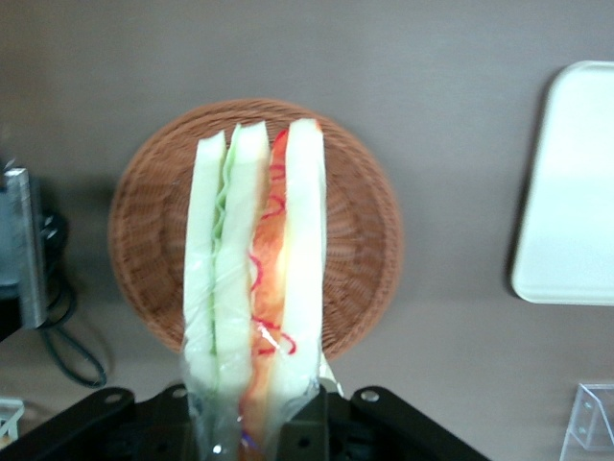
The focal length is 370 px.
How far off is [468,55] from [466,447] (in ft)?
1.289

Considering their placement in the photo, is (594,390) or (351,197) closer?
(351,197)

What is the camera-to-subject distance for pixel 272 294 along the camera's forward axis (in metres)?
0.109

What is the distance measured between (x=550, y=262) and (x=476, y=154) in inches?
6.44

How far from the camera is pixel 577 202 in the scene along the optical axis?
42.0 centimetres

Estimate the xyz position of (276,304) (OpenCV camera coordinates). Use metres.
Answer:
(-0.010, 0.020, 0.109)

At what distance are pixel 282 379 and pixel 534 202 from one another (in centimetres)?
41.7

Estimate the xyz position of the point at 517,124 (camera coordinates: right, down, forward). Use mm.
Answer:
(223, -119, 398)

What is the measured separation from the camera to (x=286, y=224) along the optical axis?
0.375 feet

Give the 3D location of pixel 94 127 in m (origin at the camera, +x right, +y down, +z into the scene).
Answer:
(-0.227, -0.114, 0.390)

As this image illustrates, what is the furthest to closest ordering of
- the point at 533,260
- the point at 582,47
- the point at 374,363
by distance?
the point at 374,363, the point at 533,260, the point at 582,47

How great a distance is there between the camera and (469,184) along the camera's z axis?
0.416 meters

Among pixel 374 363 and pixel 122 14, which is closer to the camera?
pixel 122 14

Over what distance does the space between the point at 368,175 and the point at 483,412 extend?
38.3cm

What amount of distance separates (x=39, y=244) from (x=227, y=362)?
0.341 metres

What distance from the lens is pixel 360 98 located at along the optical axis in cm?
38.7

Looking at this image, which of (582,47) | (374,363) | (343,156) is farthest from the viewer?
(374,363)

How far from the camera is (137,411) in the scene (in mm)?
104

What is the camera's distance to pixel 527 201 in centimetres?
42.0

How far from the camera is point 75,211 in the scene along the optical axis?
1.363 ft

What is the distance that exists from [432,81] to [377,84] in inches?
2.24

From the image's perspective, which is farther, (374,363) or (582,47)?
(374,363)

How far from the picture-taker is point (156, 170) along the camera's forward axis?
0.366 meters
